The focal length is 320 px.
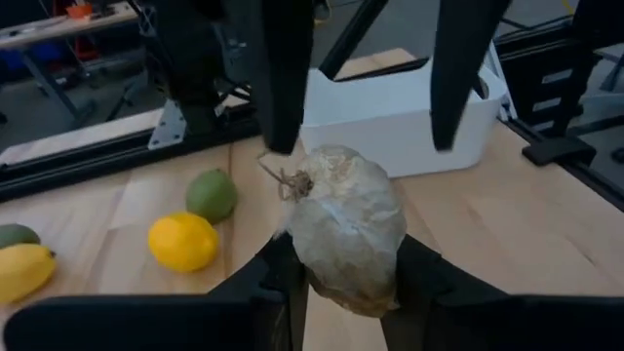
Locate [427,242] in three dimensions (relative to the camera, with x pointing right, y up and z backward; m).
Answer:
(0.096, -0.054, -0.268)

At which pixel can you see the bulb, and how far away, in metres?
[347, 224], 0.079 metres

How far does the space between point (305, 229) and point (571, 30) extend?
1.966ft

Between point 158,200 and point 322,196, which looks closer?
point 322,196

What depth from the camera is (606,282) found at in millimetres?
218

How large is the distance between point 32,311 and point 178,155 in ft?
1.439

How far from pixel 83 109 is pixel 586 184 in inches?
135.83

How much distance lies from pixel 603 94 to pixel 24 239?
2370mm

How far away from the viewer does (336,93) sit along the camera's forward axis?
395 millimetres

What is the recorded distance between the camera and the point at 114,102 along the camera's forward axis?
110.69 inches

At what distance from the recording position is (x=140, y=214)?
1.192ft

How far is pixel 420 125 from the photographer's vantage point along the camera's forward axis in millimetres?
286

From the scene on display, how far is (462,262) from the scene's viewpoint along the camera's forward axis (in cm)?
24.8

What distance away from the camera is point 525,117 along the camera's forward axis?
0.502 m

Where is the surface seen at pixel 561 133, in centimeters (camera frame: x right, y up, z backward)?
(42.1, 7.7, -53.2)

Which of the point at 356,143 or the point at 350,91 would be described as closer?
the point at 356,143

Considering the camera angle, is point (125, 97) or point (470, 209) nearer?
point (470, 209)

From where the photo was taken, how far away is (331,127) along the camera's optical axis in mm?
286
